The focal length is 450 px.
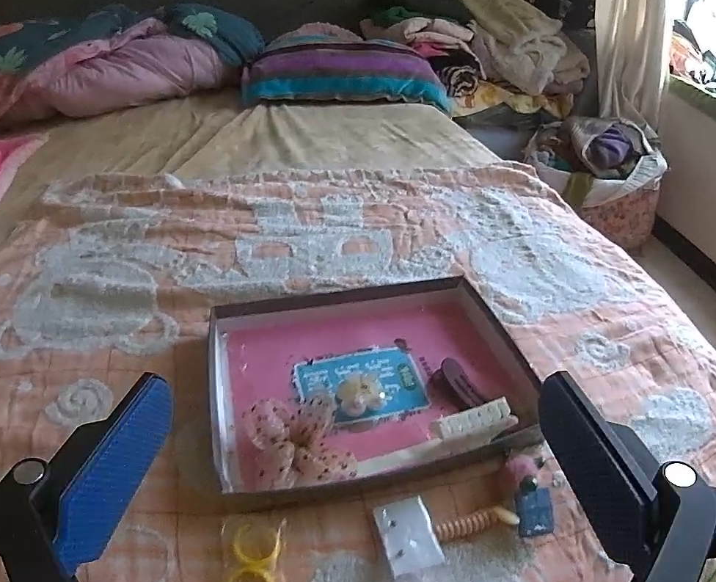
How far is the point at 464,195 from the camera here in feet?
2.649

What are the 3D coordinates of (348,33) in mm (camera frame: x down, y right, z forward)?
(-974, -33, 1520)

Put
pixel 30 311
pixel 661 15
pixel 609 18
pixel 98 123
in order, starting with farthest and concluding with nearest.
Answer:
pixel 609 18 > pixel 661 15 > pixel 98 123 > pixel 30 311

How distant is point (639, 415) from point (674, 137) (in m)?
1.655

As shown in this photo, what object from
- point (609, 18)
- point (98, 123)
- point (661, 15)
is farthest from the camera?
point (609, 18)

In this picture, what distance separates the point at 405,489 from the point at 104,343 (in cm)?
35.6

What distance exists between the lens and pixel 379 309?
0.530m

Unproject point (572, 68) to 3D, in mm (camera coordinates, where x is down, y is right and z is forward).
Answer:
(-926, 922, 1598)

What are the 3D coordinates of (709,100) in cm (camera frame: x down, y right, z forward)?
(-71.8, 140.8, 126.8)

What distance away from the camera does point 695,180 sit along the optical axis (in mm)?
1437

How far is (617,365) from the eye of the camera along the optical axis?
18.96 inches

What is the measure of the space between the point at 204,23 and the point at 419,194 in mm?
890

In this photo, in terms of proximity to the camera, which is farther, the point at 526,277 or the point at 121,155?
the point at 121,155

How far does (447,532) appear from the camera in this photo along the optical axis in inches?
12.79

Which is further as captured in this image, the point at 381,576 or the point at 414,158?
the point at 414,158

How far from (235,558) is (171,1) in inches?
80.76

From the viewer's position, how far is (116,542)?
0.287 m

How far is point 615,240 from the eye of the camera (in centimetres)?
149.8

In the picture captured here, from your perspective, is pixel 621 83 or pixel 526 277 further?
pixel 621 83

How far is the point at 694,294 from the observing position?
1.428 metres

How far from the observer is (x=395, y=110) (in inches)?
47.20

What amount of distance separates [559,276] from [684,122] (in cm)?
147.5

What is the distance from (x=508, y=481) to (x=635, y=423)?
18.9 cm
